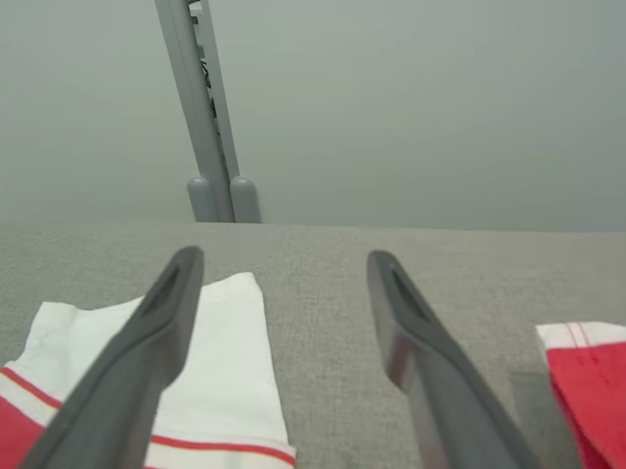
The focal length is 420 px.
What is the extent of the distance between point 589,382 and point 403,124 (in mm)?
437

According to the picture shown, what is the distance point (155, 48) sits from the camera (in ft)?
1.75

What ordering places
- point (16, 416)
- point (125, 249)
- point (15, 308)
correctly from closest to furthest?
point (16, 416) → point (15, 308) → point (125, 249)

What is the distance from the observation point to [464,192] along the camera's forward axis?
23.18 inches

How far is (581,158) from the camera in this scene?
53.4 cm

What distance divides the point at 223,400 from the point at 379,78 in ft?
1.43

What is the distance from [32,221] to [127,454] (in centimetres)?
39.7

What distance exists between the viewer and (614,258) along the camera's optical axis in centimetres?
29.9

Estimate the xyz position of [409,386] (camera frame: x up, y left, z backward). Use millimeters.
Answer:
(-29, -19, -82)

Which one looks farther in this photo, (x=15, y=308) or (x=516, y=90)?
(x=516, y=90)

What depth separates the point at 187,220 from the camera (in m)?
0.69

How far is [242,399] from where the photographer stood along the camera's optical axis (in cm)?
19.8

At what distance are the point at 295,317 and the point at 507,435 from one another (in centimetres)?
18.7

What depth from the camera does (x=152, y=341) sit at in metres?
0.08

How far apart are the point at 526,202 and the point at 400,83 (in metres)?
0.24

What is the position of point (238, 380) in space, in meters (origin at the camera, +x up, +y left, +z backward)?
(-0.073, 0.037, -0.208)

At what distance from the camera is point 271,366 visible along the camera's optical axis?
0.22 m

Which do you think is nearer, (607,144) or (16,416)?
(16,416)

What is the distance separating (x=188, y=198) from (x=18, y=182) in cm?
32.3

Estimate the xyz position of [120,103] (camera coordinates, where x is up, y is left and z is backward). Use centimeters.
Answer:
(18.8, 27.7, -58.9)

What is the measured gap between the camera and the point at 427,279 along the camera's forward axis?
27.5 centimetres

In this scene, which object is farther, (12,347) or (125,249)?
(125,249)

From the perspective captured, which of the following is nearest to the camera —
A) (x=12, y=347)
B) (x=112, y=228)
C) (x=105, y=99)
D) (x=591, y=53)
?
(x=12, y=347)
